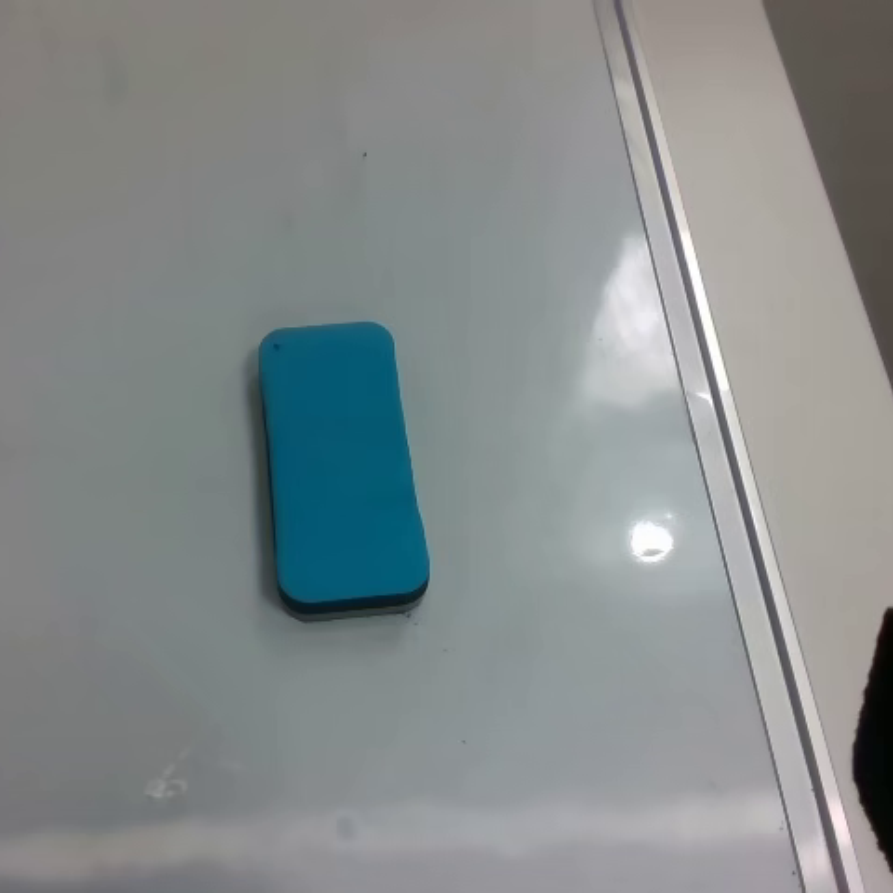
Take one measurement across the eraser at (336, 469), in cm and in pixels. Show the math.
Real size ≈ 5.5 cm
Edges: (268, 476), (410, 463)
Apparent size = √((410 - 268)² + (476 - 463)²) = 143 px
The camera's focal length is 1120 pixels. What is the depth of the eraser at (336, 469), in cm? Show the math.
Depth = focal length × real size / apparent size = 1120 × 5.5 / 143 = 43.1 cm
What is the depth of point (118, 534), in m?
0.427
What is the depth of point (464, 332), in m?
0.490
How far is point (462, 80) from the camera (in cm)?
58.1
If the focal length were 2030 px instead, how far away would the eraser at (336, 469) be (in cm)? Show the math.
Depth = focal length × real size / apparent size = 2030 × 5.5 / 143 = 78.1 cm
